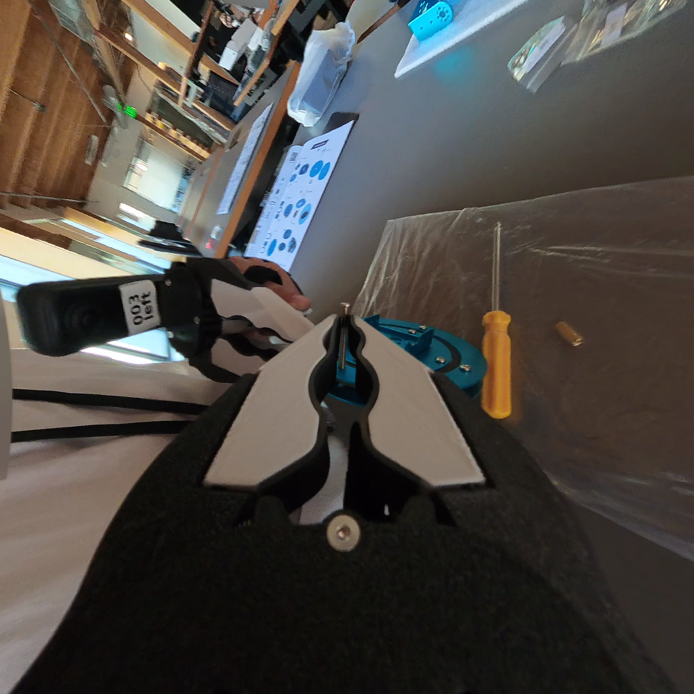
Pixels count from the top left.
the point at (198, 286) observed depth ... 21.3 cm
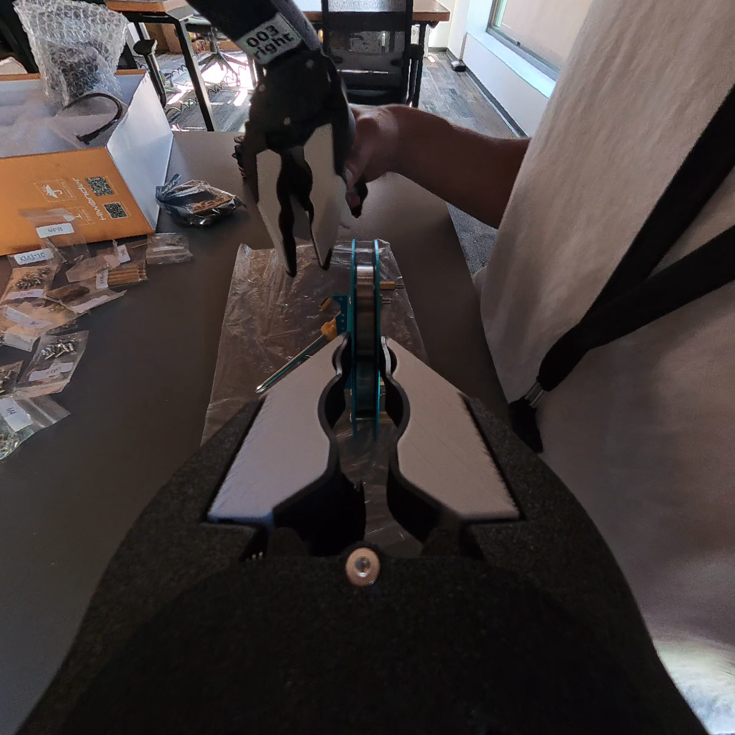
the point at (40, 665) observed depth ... 14.8 cm
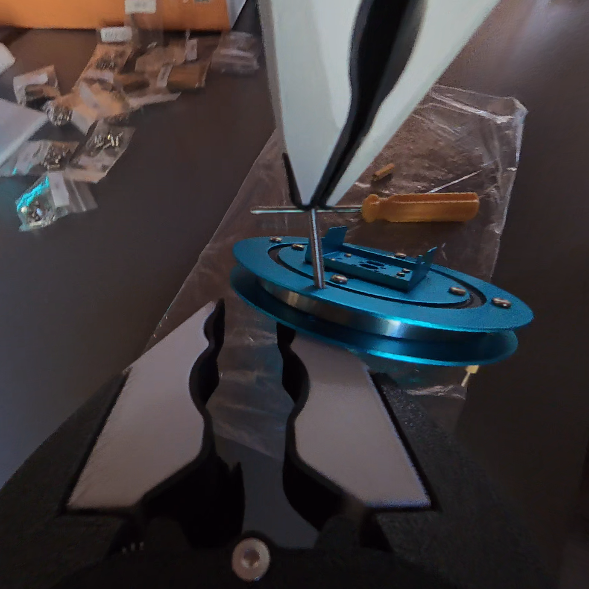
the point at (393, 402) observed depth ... 8.6 cm
